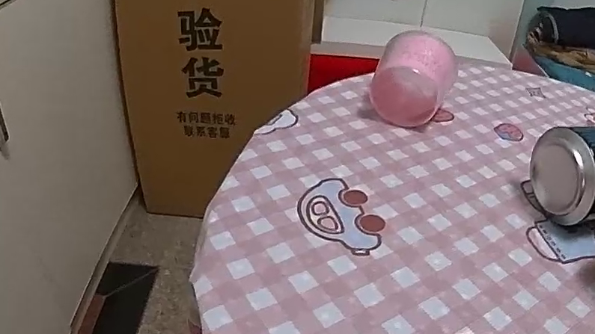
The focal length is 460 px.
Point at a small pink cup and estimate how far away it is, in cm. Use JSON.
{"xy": [416, 69], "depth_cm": 32.4}
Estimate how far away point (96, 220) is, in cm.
94.8
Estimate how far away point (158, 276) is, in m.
1.085
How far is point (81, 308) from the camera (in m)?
0.904
